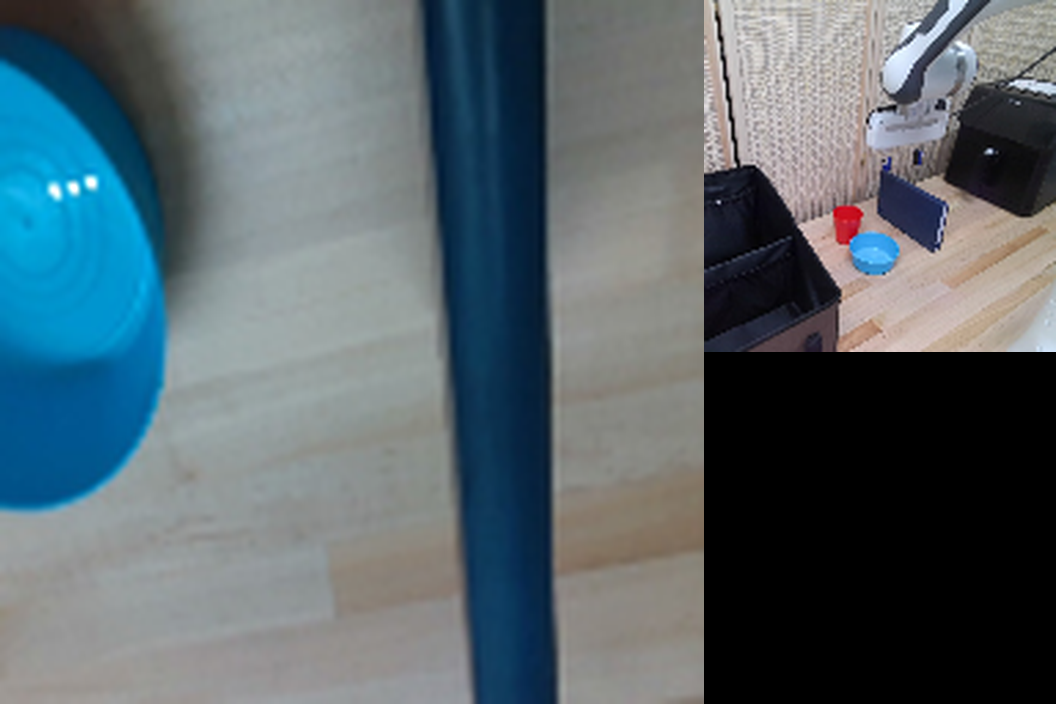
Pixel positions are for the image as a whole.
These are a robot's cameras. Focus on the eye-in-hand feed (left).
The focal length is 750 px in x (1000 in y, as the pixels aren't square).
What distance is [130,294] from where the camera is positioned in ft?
0.94

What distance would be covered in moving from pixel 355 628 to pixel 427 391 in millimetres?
106

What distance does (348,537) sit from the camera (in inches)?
13.26

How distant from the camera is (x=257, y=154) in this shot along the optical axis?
0.27m

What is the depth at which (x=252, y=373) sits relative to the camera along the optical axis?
0.30 m

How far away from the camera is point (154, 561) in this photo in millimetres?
342

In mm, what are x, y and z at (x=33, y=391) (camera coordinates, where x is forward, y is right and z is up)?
(290, -123, -11)

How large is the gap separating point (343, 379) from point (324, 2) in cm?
11.0

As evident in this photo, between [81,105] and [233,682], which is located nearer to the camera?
[81,105]

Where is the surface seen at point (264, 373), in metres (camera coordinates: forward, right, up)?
(0.302, -0.036, -0.006)

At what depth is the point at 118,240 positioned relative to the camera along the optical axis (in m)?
0.28

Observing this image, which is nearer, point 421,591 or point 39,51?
point 39,51

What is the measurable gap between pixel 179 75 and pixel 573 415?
18.3 cm

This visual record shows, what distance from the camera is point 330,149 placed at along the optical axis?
0.27m

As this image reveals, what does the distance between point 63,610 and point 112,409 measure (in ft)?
0.38

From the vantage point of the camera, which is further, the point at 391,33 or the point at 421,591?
the point at 421,591

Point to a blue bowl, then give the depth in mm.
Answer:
(51, 276), 282 mm

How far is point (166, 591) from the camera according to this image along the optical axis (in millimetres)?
349
